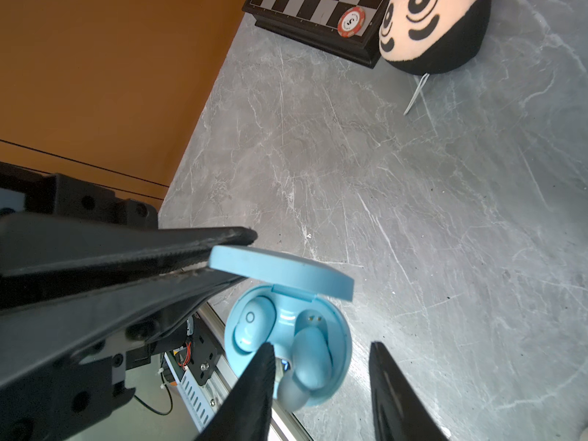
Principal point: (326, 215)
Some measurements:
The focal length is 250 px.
### What translation vector, in inches, points from the camera to the pale blue earbud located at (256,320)? Axes: x right, y down, z forward.
[-1.1, 1.7, 4.1]

### Give me the signed offset of the lid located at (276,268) from the camera along each of the axes x right, y down, z forward, in inches.
[-0.6, 0.7, 3.2]

